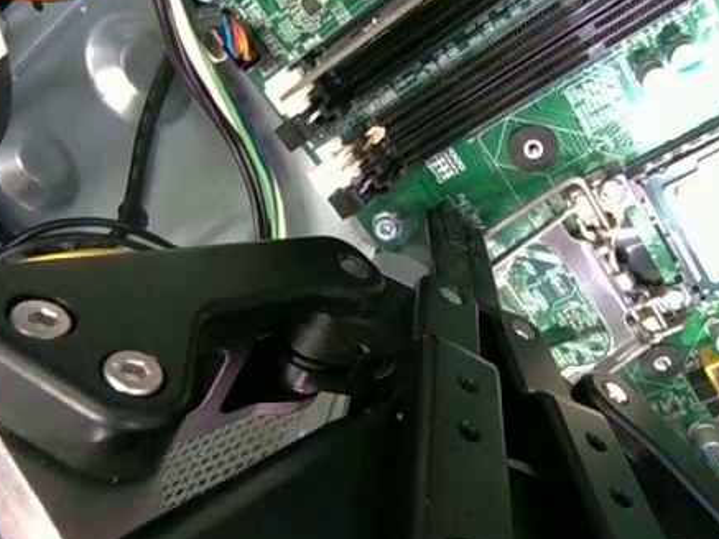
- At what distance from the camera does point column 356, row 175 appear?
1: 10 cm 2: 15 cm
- 2
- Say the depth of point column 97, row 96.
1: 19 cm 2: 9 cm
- 1
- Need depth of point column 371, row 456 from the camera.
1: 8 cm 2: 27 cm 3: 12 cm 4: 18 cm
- 1
